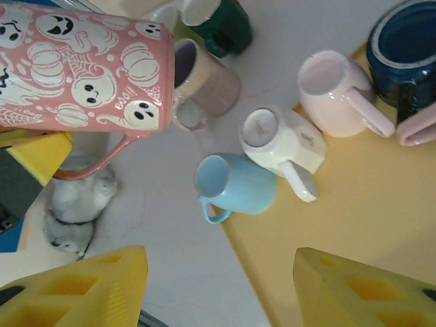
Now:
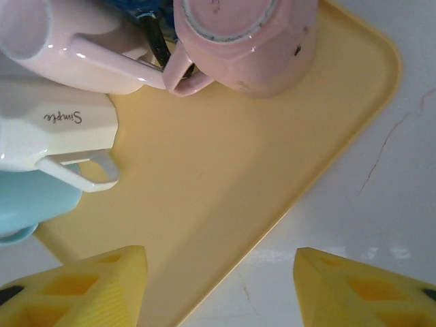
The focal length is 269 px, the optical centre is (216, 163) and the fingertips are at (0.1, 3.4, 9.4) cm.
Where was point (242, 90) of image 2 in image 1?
out of view
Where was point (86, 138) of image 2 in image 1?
[309, 158]
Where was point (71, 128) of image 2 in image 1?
[307, 147]
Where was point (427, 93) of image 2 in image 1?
out of view
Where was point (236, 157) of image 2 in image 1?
out of view
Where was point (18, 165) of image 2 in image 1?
[272, 161]
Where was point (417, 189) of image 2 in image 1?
out of view
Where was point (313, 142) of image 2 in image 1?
out of view
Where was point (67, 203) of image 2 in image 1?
[260, 206]
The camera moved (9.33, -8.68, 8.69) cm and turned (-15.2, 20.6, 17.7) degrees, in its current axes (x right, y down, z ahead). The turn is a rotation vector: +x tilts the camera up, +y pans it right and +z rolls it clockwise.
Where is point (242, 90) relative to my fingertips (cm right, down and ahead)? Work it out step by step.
Match in image 1: out of view, so can't triangulate
Depth by eye ~ 19.0 cm
Right of the camera = (x - centre x) * depth / focal length = (242 - 216) * 19.0 / 269 = 1.8 cm
Down from the camera = (y - centre y) * depth / focal length = (90 - 163) * 19.0 / 269 = -5.2 cm
Offset = (right, down, depth) - fingertips = (1.8, -5.2, 19.0) - (0.1, 3.4, 9.4) = (1.7, -8.6, 9.6) cm
Between the fingers? no
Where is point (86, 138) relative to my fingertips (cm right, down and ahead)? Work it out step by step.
Match in image 1: (309, 158)
Lens distortion: small
Corrected for the turn = (309, 158) rotated by (15.2, -20.6, -17.7) degrees = (195, 74)
Parallax in x = 195 - 86 = 109 px
Pixels from centre = 195 - 216 = -21 px
Depth = (focal length * move right - pixels from centre * move ahead) / parallax = (269 * 9.33 - (-21) * 8.69) / 109 = (2509.77 - (-182.49)) / 109 = 2692.26 / 109 = 24.7 cm
Right of the camera = (x - centre x) * depth / focal length = (86 - 216) * 24.7 / 269 = -11.9 cm
Down from the camera = (y - centre y) * depth / focal length = (138 - 163) * 24.7 / 269 = -2.3 cm
Offset = (right, down, depth) - fingertips = (-11.9, -2.3, 24.7) - (0.1, 3.4, 9.4) = (-12.0, -5.7, 15.3) cm
Between the fingers? no
